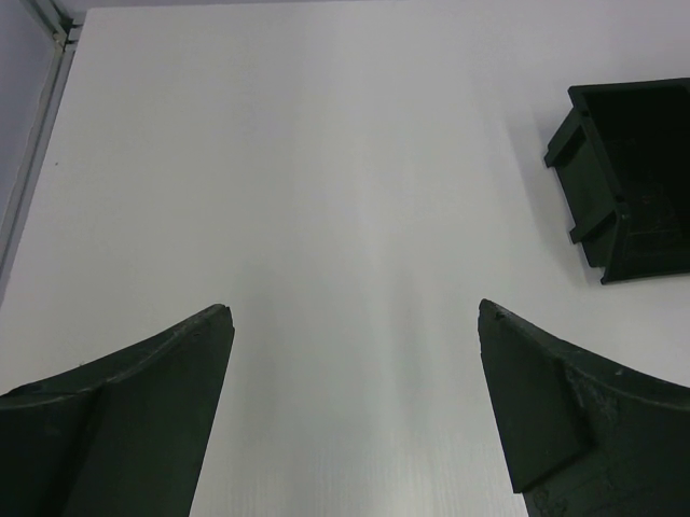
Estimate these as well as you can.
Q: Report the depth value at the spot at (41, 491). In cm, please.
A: 6.4 cm.
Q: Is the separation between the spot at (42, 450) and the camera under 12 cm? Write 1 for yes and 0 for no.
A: 1
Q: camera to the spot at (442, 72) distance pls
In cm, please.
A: 50.1 cm.
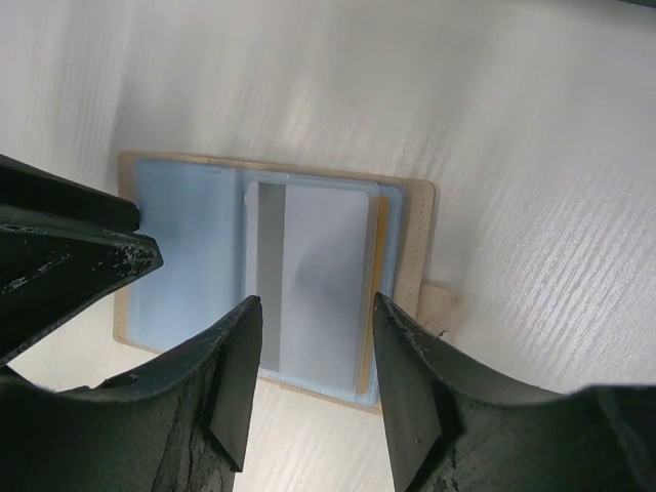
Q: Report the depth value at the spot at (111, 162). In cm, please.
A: 20.9 cm.
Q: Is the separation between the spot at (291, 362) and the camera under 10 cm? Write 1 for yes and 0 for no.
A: 0
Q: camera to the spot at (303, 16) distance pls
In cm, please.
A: 16.0 cm.
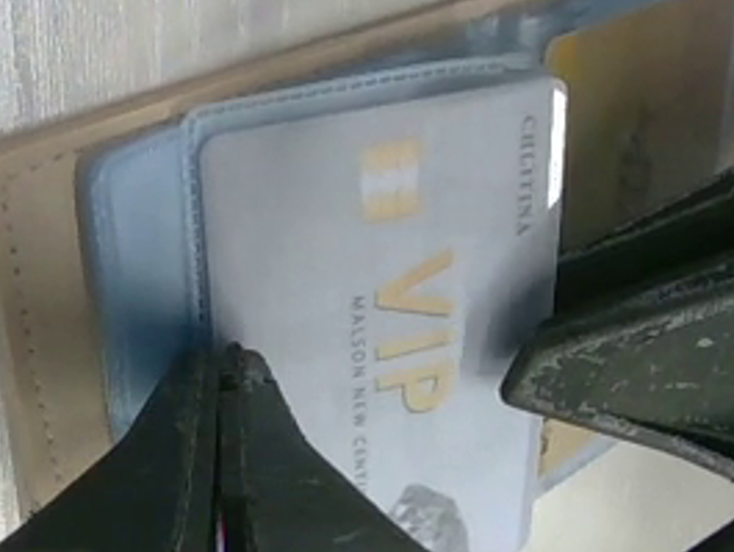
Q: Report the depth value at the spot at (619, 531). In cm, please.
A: 28.1 cm.
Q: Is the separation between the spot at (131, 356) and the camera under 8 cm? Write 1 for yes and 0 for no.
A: 0
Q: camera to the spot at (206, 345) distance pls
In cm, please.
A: 14.9 cm.
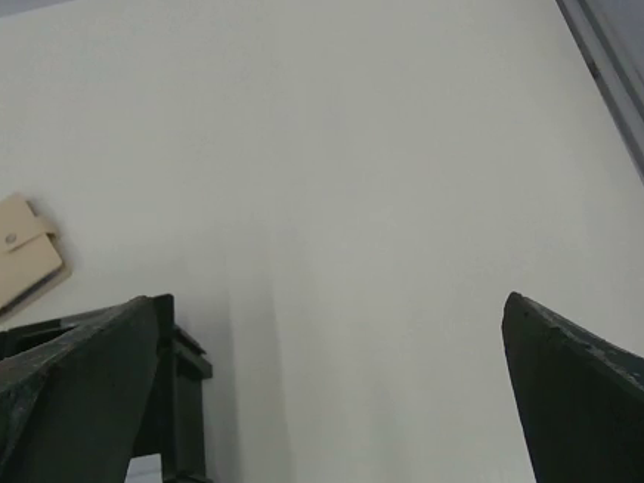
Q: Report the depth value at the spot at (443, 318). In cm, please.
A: 43.2 cm.
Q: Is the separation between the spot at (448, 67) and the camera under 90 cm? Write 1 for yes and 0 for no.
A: 1
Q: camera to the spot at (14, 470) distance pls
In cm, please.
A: 8.4 cm.
